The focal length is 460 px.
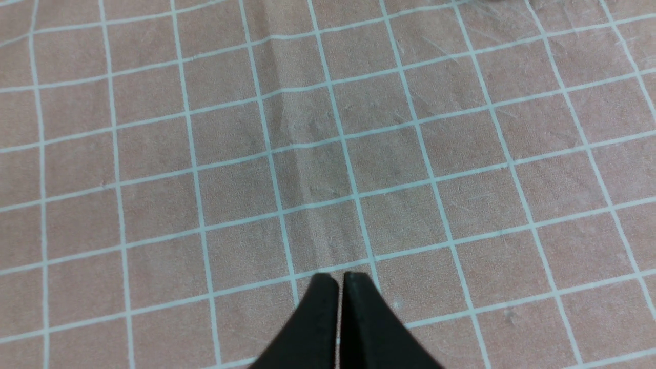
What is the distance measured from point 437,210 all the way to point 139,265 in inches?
7.10

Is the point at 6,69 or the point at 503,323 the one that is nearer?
the point at 503,323

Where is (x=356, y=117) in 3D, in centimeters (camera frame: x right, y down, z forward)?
(1.7, -4.7, 29.5)

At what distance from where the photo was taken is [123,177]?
291 millimetres

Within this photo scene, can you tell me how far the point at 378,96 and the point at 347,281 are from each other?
0.210 metres

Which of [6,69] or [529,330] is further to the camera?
[6,69]

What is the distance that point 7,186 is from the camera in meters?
0.293

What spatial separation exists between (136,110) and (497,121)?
232 mm

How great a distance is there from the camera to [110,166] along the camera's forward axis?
0.963 feet

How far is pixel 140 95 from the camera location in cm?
30.7

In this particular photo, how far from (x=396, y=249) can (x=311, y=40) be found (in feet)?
0.497

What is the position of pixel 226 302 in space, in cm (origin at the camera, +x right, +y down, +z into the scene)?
(-6.0, 6.4, 26.7)

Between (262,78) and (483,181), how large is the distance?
0.510 ft

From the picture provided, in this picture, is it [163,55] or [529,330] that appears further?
[163,55]

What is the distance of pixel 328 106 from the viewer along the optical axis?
29.8 centimetres

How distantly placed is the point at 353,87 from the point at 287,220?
3.82 inches

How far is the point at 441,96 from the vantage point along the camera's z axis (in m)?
0.296

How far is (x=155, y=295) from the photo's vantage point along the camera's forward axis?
270 millimetres

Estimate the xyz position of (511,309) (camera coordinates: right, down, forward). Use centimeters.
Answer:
(10.1, 6.6, 25.8)

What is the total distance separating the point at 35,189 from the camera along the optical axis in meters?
0.291

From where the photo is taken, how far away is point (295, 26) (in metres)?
0.315
